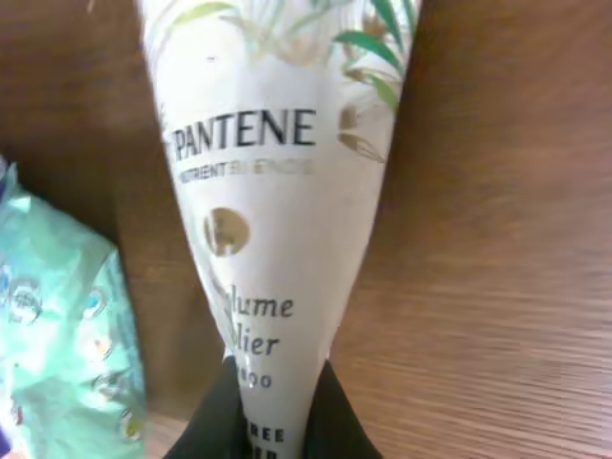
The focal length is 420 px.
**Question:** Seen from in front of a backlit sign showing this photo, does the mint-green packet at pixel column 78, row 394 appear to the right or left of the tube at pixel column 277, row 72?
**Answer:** left

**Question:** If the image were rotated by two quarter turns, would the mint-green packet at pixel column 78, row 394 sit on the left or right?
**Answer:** right

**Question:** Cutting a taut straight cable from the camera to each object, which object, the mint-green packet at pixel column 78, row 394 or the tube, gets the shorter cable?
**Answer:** the tube

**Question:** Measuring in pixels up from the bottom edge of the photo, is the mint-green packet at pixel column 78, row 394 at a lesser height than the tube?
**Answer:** yes

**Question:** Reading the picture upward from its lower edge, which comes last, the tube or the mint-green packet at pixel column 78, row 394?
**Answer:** the tube

